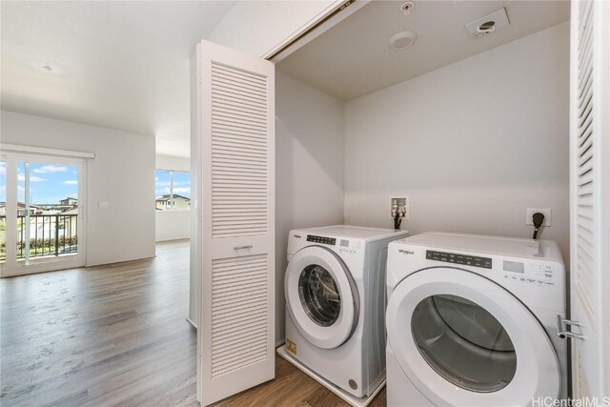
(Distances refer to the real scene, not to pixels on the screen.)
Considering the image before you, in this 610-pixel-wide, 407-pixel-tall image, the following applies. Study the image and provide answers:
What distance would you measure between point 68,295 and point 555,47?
4839mm

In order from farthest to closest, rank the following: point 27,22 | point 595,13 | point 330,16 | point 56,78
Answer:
point 56,78 > point 27,22 > point 330,16 > point 595,13

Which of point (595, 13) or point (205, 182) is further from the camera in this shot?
point (205, 182)

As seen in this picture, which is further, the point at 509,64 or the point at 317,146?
the point at 317,146

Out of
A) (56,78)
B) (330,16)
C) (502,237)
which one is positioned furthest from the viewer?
(56,78)

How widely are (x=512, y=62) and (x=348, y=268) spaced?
1.67m

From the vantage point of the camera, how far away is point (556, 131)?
4.82ft

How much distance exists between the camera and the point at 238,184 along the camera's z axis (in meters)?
1.43

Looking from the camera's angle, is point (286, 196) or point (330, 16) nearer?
point (330, 16)

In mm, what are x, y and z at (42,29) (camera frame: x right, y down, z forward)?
(-1953, -1297, 1884)

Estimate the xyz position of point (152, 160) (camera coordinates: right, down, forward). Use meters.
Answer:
(-2.98, -0.84, 4.96)

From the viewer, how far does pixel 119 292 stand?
304 cm

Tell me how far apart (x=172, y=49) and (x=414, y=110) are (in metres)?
2.09

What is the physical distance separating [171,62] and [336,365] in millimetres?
2825

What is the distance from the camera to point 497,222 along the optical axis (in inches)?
65.7

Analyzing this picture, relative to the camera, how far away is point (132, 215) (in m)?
4.73

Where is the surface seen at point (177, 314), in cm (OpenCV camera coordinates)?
(-125, 109, 250)

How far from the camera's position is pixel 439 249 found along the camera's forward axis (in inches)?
43.6

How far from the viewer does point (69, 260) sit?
416 cm

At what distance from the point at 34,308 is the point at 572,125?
423 centimetres

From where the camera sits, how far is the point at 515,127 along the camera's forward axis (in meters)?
1.61

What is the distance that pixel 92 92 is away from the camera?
3016 mm

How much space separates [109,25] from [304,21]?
5.27ft
